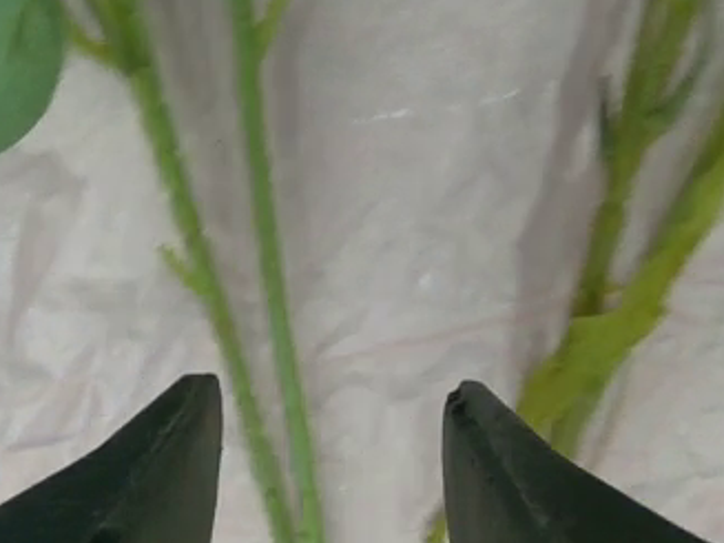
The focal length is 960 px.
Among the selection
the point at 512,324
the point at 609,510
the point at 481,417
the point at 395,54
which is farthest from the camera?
the point at 512,324

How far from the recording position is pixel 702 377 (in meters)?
0.219

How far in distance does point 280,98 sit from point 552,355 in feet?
0.273

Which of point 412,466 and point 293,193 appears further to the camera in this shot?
point 412,466

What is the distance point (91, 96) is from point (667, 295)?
0.130m

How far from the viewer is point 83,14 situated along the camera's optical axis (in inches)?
7.12

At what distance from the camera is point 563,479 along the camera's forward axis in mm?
100

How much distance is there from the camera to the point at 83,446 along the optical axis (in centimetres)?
22.1

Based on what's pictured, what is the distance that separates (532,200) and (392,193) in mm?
29

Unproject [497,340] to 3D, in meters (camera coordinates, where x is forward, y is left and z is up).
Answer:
(0.215, -0.030, -0.015)

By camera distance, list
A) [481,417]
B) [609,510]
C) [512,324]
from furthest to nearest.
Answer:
1. [512,324]
2. [481,417]
3. [609,510]

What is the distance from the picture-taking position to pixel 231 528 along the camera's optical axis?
23.2 cm

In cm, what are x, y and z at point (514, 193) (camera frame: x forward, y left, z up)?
(20.2, -3.2, 1.6)

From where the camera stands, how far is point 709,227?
0.672 ft

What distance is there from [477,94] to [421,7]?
0.021 meters

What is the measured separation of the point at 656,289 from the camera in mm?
211

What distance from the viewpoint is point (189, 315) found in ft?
0.694

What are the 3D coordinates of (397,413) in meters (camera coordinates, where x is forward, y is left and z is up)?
(0.222, -0.008, -0.033)

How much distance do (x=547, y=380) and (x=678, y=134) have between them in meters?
0.061

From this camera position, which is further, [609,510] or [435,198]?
[435,198]

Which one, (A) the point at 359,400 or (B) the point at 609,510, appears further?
(A) the point at 359,400

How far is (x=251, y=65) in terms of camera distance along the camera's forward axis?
0.189 meters

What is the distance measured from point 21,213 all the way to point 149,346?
0.132ft
